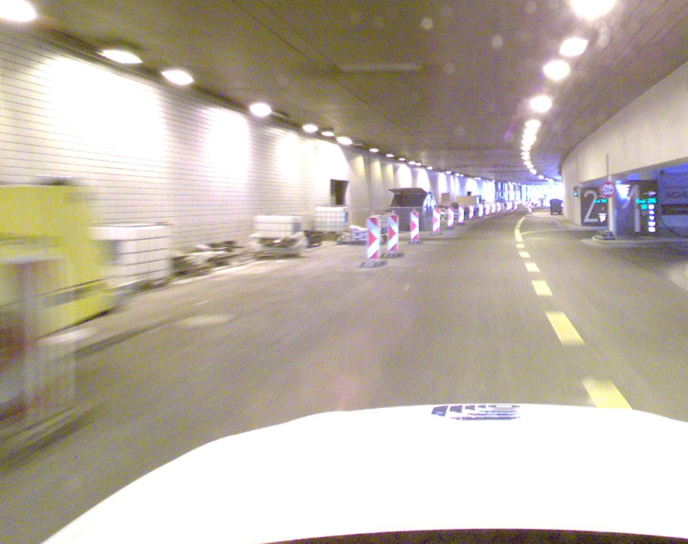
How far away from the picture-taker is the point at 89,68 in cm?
1115

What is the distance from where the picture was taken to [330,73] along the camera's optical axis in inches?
486

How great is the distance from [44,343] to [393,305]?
4.79m

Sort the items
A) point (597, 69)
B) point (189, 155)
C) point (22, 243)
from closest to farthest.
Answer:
point (22, 243) < point (597, 69) < point (189, 155)

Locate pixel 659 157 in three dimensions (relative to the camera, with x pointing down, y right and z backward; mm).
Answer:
(-2712, 7795, -11954)

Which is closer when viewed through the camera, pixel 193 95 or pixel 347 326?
pixel 347 326

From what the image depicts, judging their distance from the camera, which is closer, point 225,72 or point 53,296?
point 53,296

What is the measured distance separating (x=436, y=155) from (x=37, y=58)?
26516 mm

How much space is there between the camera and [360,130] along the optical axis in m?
22.2

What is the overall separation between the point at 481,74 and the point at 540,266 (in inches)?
182

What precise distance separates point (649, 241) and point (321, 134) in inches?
559

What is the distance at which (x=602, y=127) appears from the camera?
1917cm

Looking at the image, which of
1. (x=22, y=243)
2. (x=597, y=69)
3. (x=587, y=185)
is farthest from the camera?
(x=587, y=185)

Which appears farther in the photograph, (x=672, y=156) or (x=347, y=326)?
(x=672, y=156)

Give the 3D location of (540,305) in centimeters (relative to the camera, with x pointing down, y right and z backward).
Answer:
(52, 288, -769)

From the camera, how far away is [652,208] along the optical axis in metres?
17.2

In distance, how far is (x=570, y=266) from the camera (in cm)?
1157

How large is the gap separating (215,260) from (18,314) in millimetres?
10114

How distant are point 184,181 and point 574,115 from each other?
12247 mm

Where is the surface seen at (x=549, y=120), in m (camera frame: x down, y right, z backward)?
(-5.02, 6.96, -17.09)

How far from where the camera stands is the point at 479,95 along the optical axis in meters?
14.2

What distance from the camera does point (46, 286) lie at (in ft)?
13.6

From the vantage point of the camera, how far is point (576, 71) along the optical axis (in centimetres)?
1049
